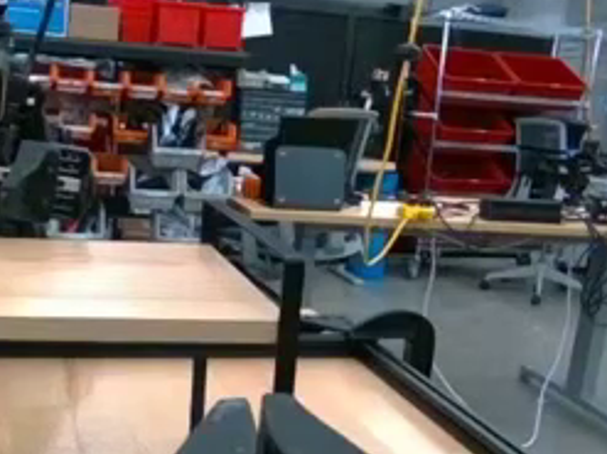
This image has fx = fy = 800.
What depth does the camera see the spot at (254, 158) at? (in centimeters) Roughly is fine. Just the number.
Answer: 251
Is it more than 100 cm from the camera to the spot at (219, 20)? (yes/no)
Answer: yes
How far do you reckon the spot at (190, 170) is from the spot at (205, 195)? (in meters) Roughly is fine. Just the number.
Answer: 0.08
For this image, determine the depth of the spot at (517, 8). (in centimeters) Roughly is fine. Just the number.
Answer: 514
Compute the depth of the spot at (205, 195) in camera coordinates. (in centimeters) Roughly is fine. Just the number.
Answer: 229
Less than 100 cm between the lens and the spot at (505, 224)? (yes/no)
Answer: no
